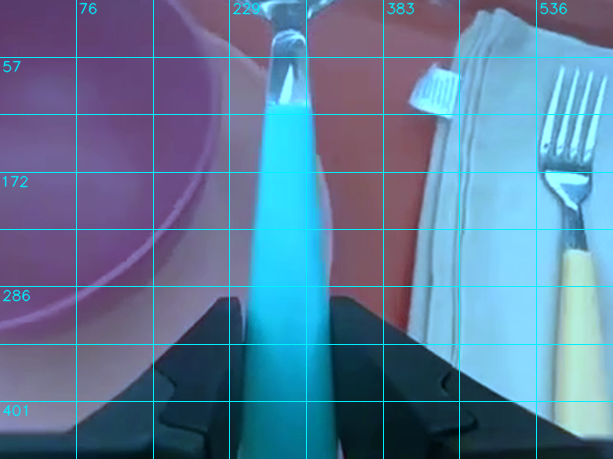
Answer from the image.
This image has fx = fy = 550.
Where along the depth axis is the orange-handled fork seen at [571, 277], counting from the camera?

236 millimeters

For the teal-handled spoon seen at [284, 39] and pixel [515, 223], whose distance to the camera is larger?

pixel [515, 223]

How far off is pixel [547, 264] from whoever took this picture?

242 millimeters

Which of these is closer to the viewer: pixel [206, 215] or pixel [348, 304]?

pixel [348, 304]

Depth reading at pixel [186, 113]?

191 millimeters

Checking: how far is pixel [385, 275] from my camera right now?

242 millimeters

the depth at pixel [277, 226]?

103 millimeters

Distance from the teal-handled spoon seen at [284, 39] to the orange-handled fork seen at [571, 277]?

169 millimeters

